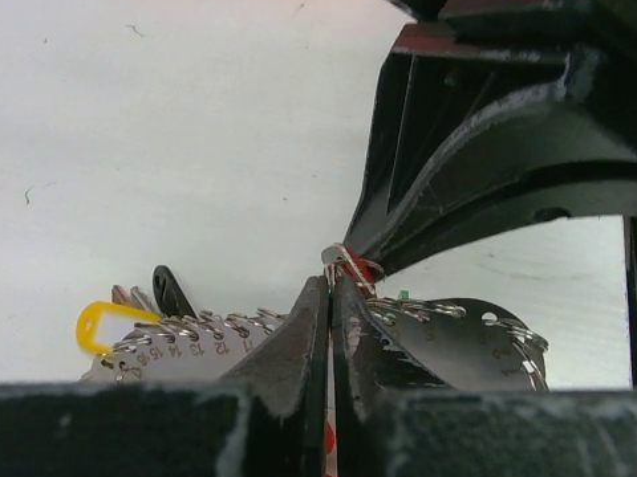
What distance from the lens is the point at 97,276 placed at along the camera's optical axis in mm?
251

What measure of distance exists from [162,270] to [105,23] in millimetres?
198

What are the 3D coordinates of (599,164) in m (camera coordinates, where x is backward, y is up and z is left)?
(-0.103, 0.015, -0.057)

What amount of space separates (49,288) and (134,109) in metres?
0.115

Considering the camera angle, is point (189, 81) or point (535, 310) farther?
point (189, 81)

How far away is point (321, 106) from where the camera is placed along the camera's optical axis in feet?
0.983

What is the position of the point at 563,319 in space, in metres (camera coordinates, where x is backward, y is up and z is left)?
(-0.231, -0.037, -0.111)

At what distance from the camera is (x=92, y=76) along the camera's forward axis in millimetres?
319

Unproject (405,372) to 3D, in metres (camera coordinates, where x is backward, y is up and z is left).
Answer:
(-0.080, -0.021, -0.013)

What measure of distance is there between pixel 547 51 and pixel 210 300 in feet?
0.623

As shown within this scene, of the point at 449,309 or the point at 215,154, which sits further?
the point at 215,154

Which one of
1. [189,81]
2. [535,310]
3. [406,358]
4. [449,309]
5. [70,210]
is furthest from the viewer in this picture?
[189,81]

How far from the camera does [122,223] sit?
0.265 metres

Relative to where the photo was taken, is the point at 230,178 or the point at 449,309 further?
the point at 230,178

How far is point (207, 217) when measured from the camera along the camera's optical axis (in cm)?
26.5

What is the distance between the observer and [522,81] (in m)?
0.104

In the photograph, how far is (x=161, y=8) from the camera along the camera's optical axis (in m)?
0.349

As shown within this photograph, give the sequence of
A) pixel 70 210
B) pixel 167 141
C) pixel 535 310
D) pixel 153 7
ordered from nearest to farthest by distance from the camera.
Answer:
pixel 535 310
pixel 70 210
pixel 167 141
pixel 153 7

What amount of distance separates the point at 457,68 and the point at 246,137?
17.7 cm

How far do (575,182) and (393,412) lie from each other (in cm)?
9.4

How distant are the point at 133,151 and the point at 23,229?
0.068 m

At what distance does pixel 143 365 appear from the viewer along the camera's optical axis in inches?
6.74

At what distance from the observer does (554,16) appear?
0.261 feet
